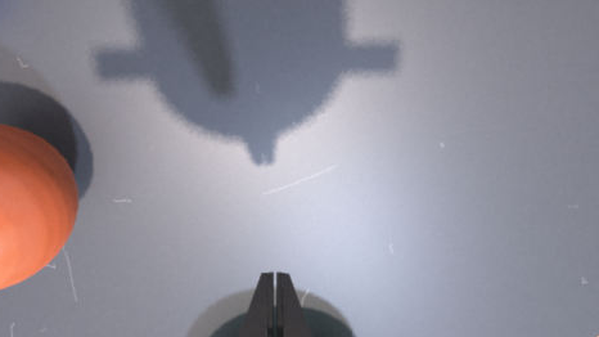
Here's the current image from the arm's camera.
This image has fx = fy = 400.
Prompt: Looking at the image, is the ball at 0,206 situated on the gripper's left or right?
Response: left

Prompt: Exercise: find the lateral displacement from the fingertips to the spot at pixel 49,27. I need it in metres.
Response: left 0.081 metres

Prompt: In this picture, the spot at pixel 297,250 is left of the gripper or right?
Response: right

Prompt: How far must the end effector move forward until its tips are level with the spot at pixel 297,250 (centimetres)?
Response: 6.8 centimetres

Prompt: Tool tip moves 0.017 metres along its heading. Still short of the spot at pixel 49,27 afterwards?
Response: yes

